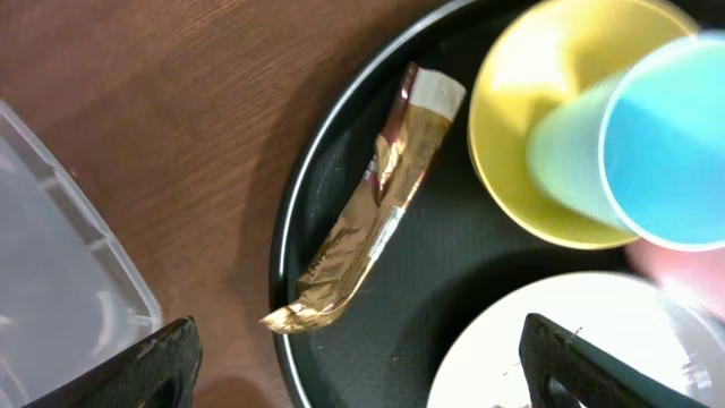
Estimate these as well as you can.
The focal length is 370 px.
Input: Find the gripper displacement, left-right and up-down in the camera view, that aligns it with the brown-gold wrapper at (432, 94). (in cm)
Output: 3.8 cm right; 3.8 cm up
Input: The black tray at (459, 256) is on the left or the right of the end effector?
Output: Right
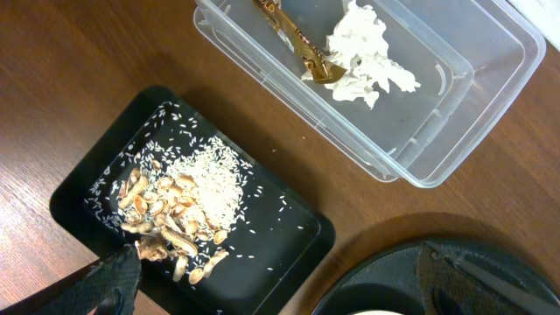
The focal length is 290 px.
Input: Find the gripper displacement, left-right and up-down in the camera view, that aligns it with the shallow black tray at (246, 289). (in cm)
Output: 4.2 cm left; 22.1 cm down
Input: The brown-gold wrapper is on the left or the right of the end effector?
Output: Right
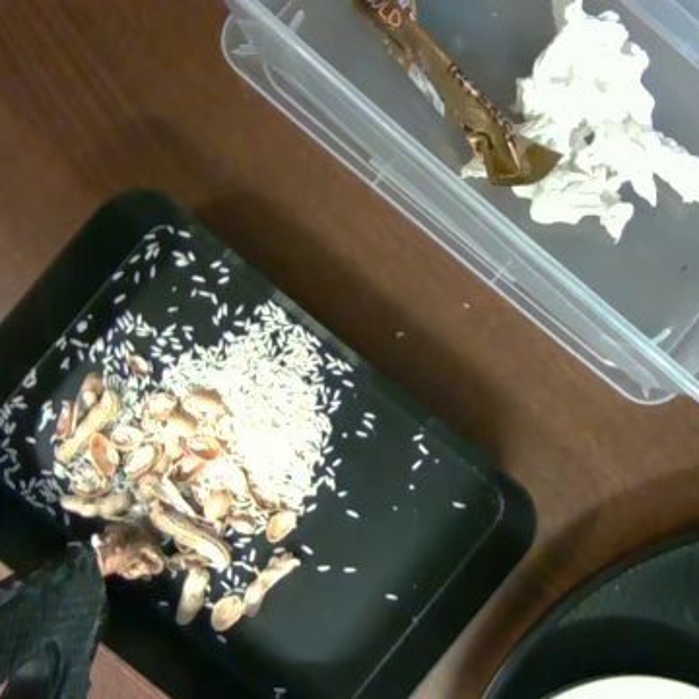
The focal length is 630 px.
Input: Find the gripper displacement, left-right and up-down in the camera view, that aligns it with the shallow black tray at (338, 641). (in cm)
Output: 4.2 cm left; 22.1 cm down
